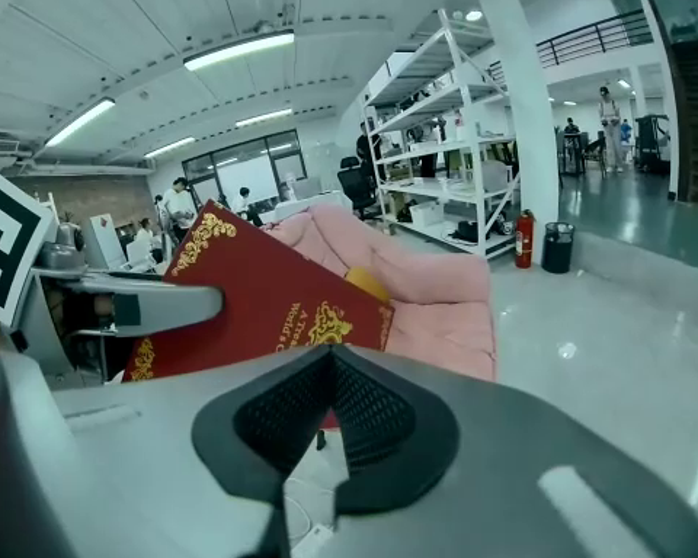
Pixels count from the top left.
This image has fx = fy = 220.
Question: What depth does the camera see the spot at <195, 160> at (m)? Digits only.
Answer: 3.991

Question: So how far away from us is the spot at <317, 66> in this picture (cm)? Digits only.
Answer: 253.6

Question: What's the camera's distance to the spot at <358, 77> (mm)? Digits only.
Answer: 3068

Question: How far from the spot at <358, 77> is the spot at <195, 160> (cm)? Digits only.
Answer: 410.4

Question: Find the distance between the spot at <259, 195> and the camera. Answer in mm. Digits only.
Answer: 4500

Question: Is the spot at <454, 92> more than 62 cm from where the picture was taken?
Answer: yes

